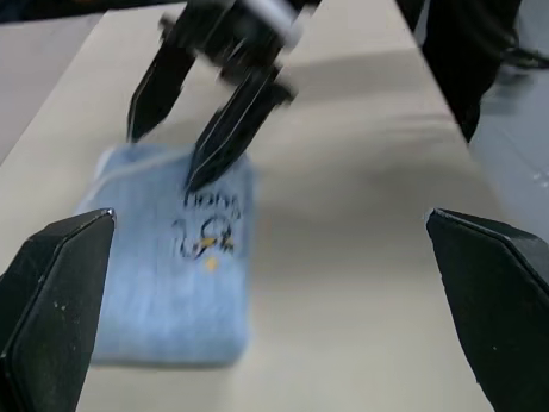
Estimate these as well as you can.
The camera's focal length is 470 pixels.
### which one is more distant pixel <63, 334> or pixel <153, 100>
Pixel <153, 100>.

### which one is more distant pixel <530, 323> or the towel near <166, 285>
The towel near <166, 285>.

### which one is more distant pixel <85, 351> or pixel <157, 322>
Pixel <157, 322>.

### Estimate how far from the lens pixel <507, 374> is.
7.9 centimetres.

